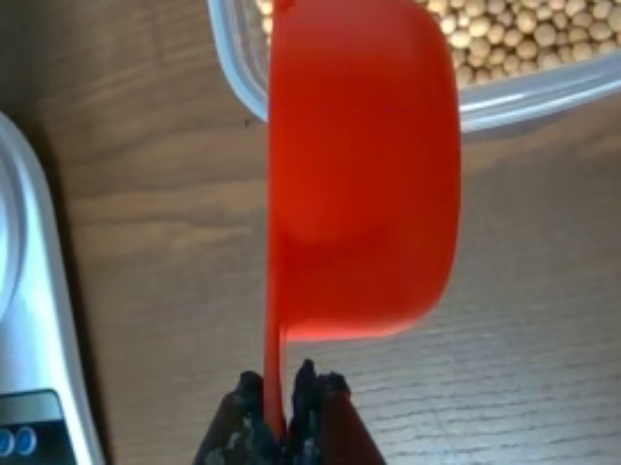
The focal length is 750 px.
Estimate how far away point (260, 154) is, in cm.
33.0
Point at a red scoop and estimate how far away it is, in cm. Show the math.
Pixel: (365, 92)
Edges: (269, 209), (457, 212)
Size in the image = sqrt((457 - 269)^2 + (212 - 209)^2) = 188 px
Physical size ≈ 2.6 cm
Distance from the camera = focal length * physical size / size in the image = 750 * 2.6 / 188 = 10.4 cm
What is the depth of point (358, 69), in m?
0.10
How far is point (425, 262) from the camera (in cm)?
10.0
